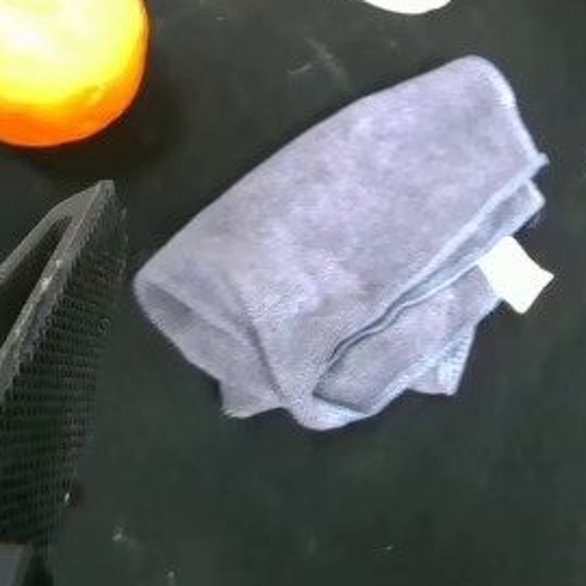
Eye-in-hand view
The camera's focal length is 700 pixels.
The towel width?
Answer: About 11.9 centimetres.
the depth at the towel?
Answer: About 27.7 centimetres.
